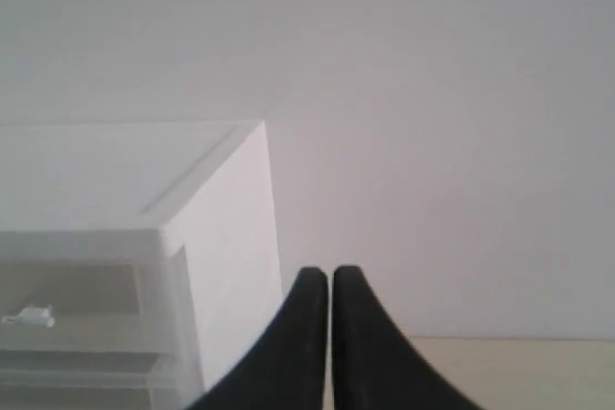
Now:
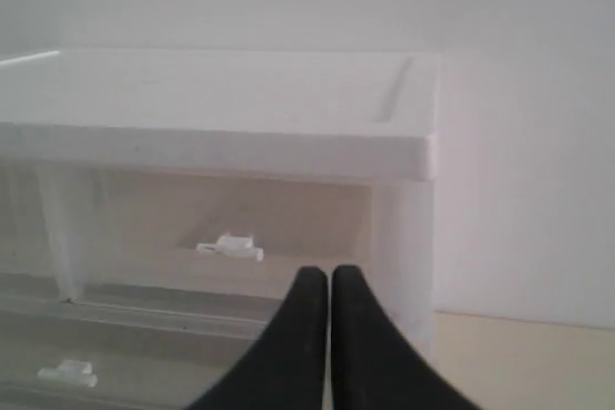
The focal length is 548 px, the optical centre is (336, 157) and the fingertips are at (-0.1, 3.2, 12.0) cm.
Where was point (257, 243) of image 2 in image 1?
[52, 312]
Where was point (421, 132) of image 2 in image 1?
[159, 223]
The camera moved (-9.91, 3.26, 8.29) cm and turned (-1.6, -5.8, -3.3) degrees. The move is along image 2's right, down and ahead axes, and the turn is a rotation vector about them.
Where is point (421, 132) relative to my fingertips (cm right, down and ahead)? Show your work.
In image 1: (159, 223)
Lens distortion: small
Corrected for the turn = (159, 223) rotated by (1.6, 5.8, 3.3) degrees = (216, 198)
Disparity in x = 216 - 421 = -205 px
Pixels from centre = 216 - 336 = -120 px
Depth = (focal length * move right - pixels from centre * move ahead) / disparity = (548 * (-9.91) - (-120) * 8.29) / (-205) = (-5430.68 - (-994.8)) / (-205) = -4435.88 / (-205) = 21.6 cm
Right of the camera = (x - centre x) * depth / focal length = (421 - 336) * 21.6 / 548 = 3.4 cm
Down from the camera = (y - centre y) * depth / focal length = (132 - 157) * 21.6 / 548 = -1.0 cm
Offset = (right, down, depth) - fingertips = (3.4, -1.0, 21.6) - (-0.1, 3.2, 12.0) = (3.5, -4.2, 9.6) cm
Would the fingertips close on that exact spot? no
